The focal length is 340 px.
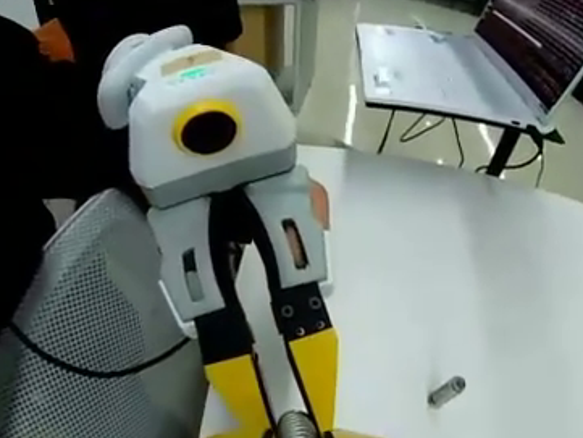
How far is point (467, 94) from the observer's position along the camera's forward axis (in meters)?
0.399

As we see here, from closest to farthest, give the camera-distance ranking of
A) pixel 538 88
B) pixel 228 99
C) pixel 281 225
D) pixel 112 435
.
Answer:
pixel 228 99
pixel 281 225
pixel 112 435
pixel 538 88

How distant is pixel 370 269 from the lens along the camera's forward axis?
37.7 cm

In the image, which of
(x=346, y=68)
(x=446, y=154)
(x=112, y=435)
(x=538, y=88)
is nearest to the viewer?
(x=112, y=435)

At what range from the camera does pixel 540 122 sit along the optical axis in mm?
354

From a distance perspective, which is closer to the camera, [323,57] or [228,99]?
[228,99]

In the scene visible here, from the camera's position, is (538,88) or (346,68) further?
(346,68)

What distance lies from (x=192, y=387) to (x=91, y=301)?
0.141m

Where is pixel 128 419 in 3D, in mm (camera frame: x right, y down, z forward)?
(-136, 157, 221)

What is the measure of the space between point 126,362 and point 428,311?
303 millimetres

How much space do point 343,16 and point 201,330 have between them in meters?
4.711

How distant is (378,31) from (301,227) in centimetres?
57.0

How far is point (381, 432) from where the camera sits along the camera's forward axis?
253 millimetres

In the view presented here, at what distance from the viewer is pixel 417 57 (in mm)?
479

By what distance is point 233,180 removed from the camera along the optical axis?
0.543ft

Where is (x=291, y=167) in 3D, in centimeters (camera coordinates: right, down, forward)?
(0.0, -2.7, 17.3)

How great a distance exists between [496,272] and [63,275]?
17.98 inches

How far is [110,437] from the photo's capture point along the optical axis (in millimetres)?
200

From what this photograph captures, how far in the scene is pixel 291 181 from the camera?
0.174m

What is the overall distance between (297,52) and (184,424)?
215.1 cm

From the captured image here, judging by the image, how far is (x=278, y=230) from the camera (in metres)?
0.162

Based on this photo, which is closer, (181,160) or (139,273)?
(181,160)

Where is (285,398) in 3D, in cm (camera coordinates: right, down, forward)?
(-0.6, 16.0, 27.7)
